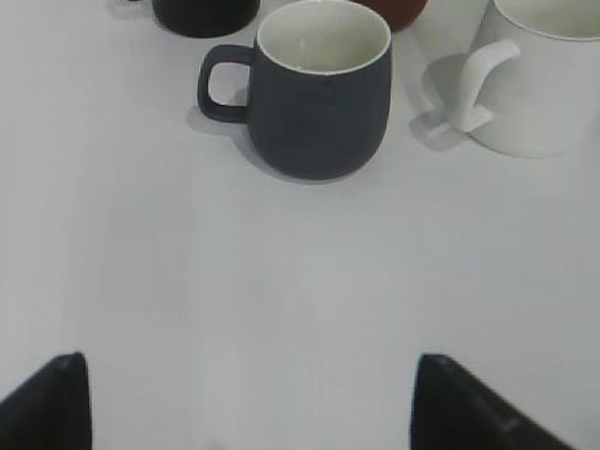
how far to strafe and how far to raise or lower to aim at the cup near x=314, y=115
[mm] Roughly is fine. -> right 42 millimeters / up 7 millimeters
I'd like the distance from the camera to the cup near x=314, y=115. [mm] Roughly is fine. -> approximately 357 millimeters
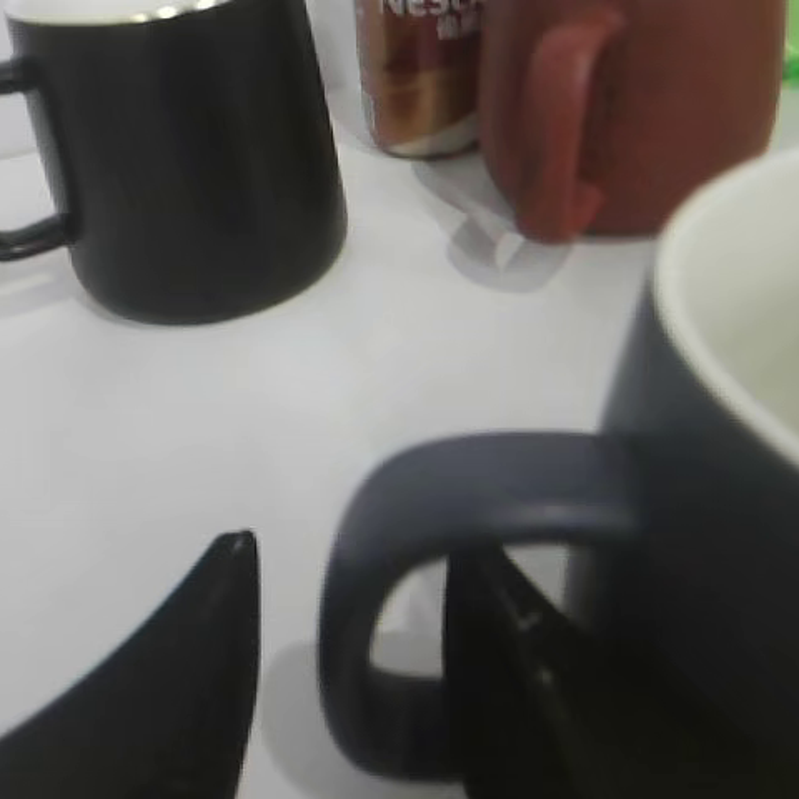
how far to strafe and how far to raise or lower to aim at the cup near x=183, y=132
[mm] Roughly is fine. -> left 41 millimeters / up 58 millimeters
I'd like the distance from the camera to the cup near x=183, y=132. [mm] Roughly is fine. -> approximately 209 millimeters
